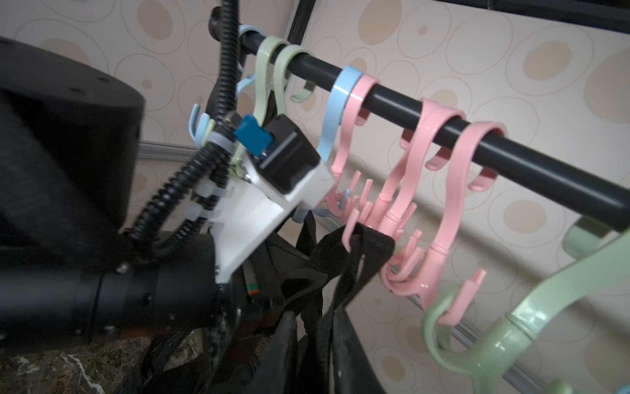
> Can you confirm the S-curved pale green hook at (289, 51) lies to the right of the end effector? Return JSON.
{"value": false}
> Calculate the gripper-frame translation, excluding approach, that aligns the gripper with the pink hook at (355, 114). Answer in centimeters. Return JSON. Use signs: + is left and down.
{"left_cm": -2.8, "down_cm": -6.6}
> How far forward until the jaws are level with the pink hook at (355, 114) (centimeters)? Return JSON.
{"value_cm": 10.2}
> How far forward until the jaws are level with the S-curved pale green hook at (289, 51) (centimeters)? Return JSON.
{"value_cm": 14.9}
